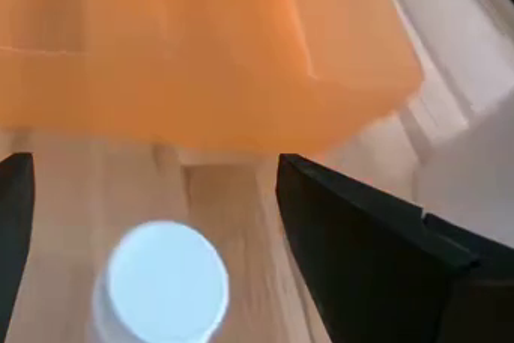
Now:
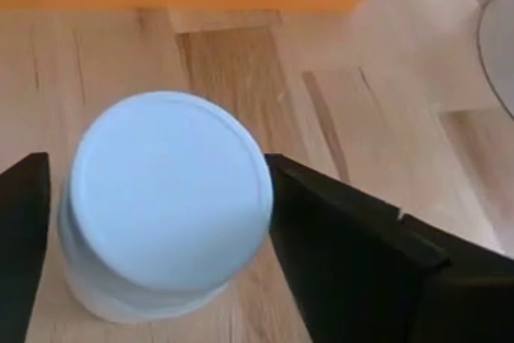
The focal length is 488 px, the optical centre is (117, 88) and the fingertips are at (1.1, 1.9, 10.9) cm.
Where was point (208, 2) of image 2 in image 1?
[207, 143]
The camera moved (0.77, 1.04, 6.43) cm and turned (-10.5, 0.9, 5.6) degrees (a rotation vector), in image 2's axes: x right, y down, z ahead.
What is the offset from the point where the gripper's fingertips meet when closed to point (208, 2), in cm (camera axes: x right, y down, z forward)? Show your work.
In image 1: (207, 143)
Lens distortion: small
Without the rotation = (207, 143) rotated by (10.5, -0.9, -5.6) degrees = (199, 45)
Disparity in y = 45 - 2 = 43 px
Pixels from centre = 45 - 88 = -43 px
Depth = (focal length * move down - pixels from centre * move ahead) / disparity = (488 * 1.04 - (-43) * 6.43) / 43 = (507.52 - (-276.49)) / 43 = 784.01 / 43 = 18.2 cm
Right of the camera = (x - centre x) * depth / focal length = (208 - 117) * 18.2 / 488 = 3.4 cm
Down from the camera = (y - centre y) * depth / focal length = (2 - 88) * 18.2 / 488 = -3.2 cm
Offset = (right, down, depth) - fingertips = (3.4, -3.2, 18.2) - (1.1, 1.9, 10.9) = (2.3, -5.1, 7.3) cm
Would closing now pinch that exact spot? no
